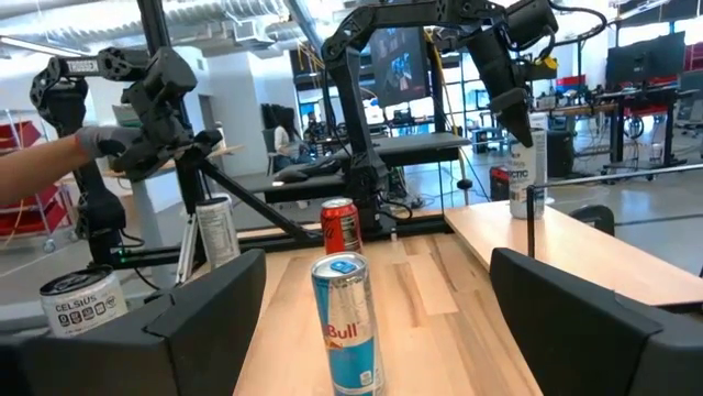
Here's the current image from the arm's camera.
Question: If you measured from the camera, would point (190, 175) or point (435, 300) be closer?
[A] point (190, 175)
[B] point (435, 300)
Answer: B

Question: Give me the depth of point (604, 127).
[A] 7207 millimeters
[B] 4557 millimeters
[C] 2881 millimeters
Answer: B

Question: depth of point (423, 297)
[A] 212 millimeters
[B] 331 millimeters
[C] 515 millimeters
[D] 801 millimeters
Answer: C

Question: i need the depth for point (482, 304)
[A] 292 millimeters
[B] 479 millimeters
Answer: B

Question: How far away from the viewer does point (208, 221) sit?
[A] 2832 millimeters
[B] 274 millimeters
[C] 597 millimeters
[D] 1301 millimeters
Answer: C

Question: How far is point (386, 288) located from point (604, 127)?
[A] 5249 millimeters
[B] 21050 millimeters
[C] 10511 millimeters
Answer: A

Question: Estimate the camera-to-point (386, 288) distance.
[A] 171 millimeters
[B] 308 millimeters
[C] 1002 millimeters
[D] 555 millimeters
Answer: D

